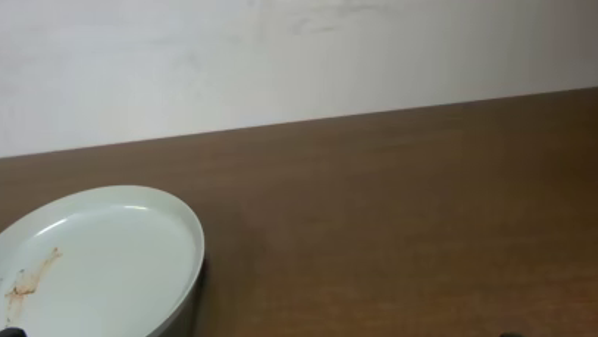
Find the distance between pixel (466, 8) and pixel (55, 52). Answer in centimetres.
49.3

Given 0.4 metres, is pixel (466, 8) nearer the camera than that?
no

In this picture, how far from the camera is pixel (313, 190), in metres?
0.473

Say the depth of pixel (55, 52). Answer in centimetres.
56.0

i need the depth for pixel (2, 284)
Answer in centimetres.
35.3

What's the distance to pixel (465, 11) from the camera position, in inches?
22.8

